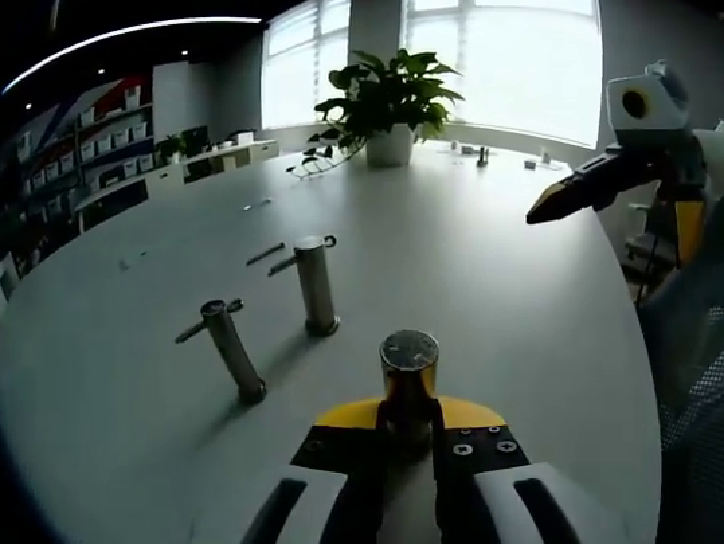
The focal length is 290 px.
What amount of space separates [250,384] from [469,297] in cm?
17.7

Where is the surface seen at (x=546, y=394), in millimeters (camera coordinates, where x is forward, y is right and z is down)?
(132, 107, 74)

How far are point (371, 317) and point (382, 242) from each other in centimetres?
13.4

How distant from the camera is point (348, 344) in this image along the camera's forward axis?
7.32 inches

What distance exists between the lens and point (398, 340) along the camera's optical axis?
0.313ft

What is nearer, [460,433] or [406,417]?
[460,433]

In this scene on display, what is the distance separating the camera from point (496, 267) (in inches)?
10.39

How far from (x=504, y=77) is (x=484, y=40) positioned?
1.298 feet

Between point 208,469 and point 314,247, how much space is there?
139 mm

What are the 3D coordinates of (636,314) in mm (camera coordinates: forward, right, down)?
(175, 257, 41)

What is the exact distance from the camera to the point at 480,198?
1.599 ft

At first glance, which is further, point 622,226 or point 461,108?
point 461,108

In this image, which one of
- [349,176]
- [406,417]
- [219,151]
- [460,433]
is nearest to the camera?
[460,433]

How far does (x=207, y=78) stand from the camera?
4.027m

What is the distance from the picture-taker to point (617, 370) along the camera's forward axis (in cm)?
13.2

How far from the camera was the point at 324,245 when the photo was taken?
170 mm

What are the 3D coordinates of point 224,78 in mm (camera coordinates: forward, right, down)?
(4001, -2723, -3567)

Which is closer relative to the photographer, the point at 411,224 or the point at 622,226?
the point at 411,224

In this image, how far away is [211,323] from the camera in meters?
0.116

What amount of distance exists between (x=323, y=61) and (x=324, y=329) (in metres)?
3.674

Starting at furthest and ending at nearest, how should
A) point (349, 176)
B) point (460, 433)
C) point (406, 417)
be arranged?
point (349, 176)
point (406, 417)
point (460, 433)

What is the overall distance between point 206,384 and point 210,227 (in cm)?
32.3

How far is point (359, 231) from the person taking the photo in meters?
0.354
